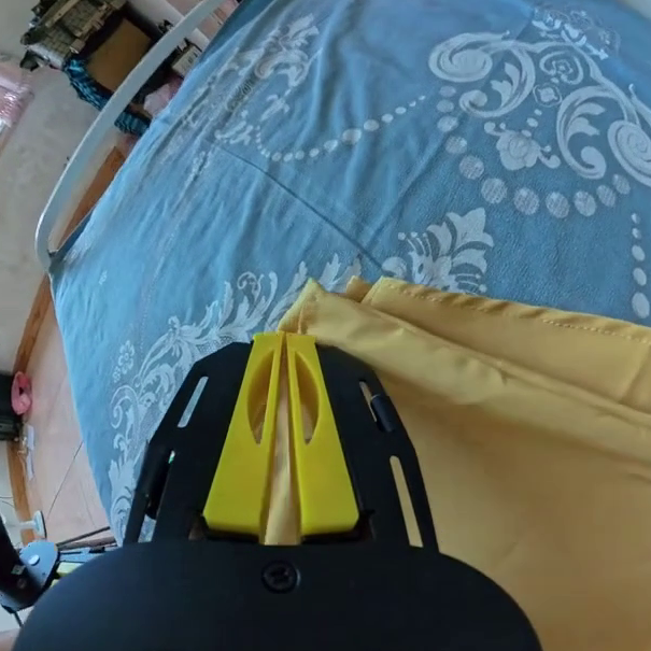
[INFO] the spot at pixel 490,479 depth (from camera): 7.2 inches
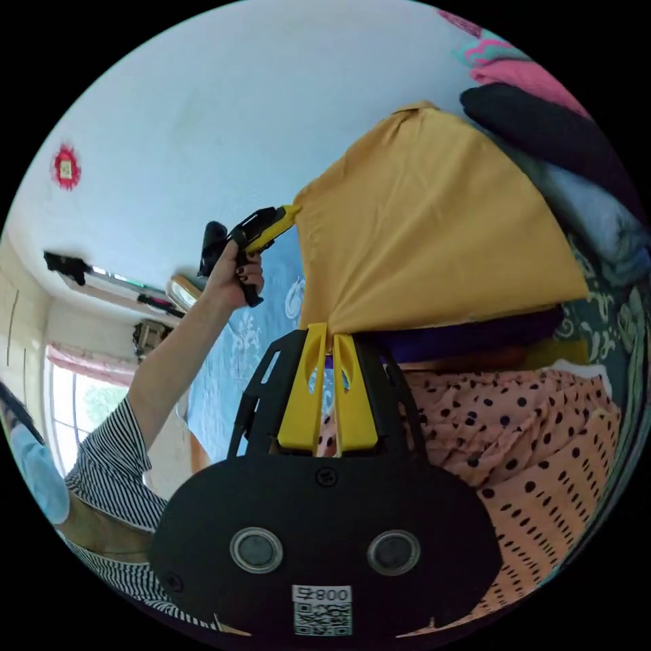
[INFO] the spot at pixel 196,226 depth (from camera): 33.2 inches
